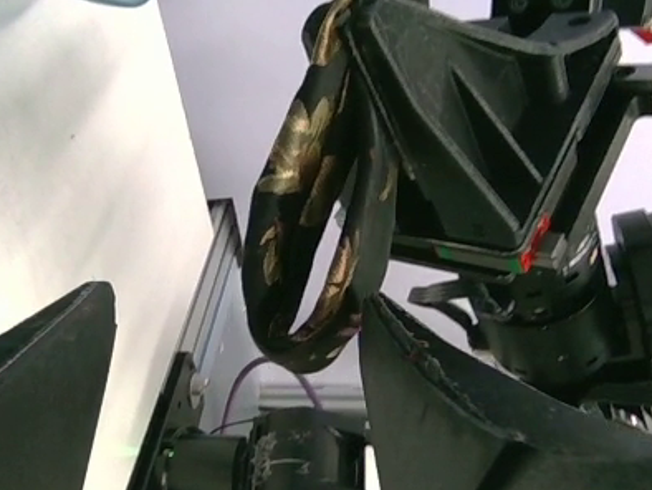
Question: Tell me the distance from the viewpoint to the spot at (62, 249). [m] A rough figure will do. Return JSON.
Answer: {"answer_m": 0.35}

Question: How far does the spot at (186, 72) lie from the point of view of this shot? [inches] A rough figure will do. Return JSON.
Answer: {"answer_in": 24}

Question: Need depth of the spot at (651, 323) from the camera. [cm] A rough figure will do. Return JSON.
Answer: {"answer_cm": 25}

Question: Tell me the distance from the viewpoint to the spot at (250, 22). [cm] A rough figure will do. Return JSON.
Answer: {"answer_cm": 57}

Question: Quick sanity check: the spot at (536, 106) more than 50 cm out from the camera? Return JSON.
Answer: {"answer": false}

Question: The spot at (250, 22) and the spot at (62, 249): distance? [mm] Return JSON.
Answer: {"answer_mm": 309}

